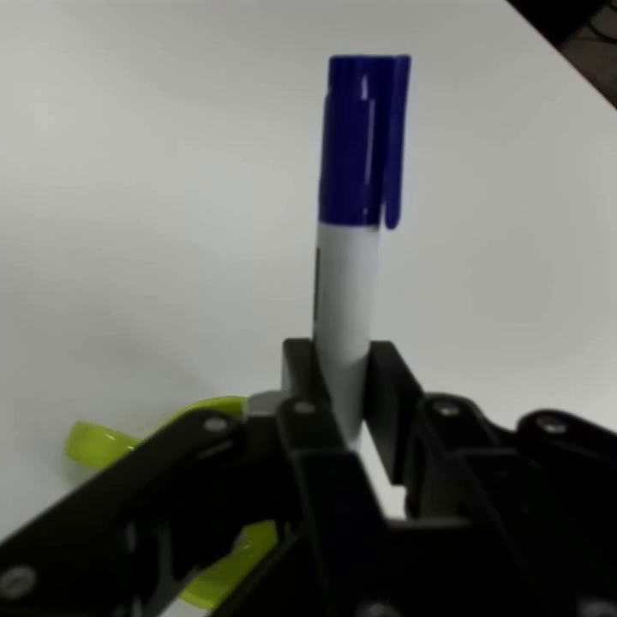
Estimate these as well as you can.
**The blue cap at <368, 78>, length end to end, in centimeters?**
3.6cm

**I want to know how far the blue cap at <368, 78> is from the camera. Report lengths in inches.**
5.4in

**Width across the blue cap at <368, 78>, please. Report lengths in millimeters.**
18mm

